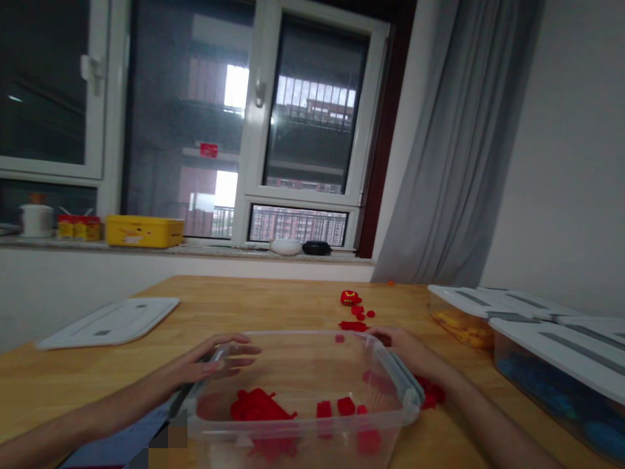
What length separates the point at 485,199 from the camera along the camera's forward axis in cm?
90.6

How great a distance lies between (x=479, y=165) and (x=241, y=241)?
46.92 inches

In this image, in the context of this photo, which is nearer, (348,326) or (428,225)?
(348,326)

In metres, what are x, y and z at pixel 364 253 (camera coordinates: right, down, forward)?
(0.253, 0.124, 0.985)

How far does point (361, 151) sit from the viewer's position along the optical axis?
3.467ft

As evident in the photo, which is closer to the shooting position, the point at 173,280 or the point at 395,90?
the point at 173,280

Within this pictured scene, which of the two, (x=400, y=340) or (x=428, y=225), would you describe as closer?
(x=400, y=340)

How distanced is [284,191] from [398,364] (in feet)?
3.167

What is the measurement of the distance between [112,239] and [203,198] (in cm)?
815.5

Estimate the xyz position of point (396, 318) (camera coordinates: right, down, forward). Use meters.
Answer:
(0.267, 0.358, 0.642)

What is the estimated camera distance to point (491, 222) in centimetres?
92.4

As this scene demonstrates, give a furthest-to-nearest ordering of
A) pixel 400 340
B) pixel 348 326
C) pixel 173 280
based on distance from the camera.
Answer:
pixel 173 280 → pixel 348 326 → pixel 400 340

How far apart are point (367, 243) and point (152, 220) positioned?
0.875m

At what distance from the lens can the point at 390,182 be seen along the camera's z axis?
0.950 meters

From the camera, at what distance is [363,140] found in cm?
105.0

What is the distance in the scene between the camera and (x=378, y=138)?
99.9 cm

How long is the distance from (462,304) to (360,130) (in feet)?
3.616

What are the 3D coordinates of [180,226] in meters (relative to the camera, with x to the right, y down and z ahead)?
(-0.577, -0.046, 0.969)

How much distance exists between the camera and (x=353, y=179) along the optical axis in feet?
3.512

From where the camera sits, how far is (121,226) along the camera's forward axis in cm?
85.3

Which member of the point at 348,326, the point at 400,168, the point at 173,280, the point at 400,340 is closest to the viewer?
the point at 400,340

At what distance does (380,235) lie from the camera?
97.2 centimetres

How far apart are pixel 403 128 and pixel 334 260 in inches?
33.86
